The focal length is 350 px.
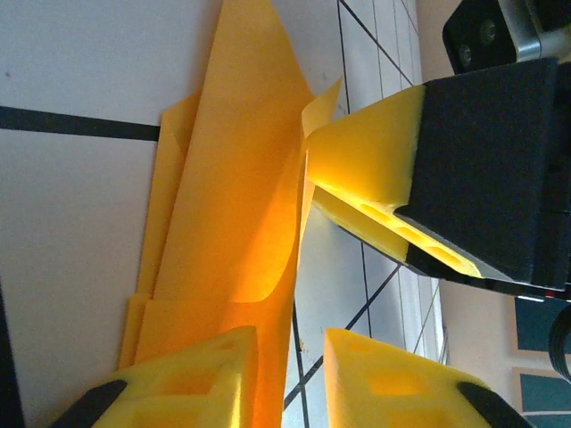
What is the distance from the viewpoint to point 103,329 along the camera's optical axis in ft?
0.244

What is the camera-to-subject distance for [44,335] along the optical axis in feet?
0.211

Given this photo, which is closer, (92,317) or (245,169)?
(92,317)

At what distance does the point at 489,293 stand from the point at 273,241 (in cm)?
61.3

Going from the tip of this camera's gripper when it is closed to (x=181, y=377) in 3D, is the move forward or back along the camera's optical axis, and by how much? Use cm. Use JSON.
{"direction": "back", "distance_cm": 2.2}

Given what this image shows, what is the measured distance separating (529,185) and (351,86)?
0.552 feet

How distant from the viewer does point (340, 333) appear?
86 millimetres

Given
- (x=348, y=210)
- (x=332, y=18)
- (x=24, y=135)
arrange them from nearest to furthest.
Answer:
(x=24, y=135) < (x=348, y=210) < (x=332, y=18)

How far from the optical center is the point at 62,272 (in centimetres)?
6.8

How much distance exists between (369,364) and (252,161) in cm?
7.7

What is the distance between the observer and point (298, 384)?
0.146 m

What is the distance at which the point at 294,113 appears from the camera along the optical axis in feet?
0.495

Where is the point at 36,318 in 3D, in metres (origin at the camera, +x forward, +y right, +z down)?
(0.063, -0.045, 0.019)

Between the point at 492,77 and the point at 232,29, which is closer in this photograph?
the point at 492,77

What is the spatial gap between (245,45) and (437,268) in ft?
0.420

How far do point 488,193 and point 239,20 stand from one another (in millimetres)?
98

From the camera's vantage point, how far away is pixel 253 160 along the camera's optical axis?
12.4 centimetres

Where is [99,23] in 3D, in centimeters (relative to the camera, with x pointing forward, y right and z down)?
(7.8, -4.1, -4.3)

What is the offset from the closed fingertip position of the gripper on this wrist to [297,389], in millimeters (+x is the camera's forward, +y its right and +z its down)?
(52, 4, 37)

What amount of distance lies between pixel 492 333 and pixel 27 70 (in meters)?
0.729

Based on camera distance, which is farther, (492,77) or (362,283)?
(362,283)

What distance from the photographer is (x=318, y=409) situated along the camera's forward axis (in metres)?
0.161

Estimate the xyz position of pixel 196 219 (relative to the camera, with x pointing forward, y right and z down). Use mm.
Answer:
(99, -24, 1)

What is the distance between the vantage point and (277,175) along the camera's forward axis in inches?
5.36

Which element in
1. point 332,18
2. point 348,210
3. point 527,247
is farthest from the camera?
point 332,18

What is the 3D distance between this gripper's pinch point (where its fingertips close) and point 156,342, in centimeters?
3.4

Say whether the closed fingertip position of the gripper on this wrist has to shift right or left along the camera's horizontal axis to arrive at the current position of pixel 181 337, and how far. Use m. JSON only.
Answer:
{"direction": "left", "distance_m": 0.028}
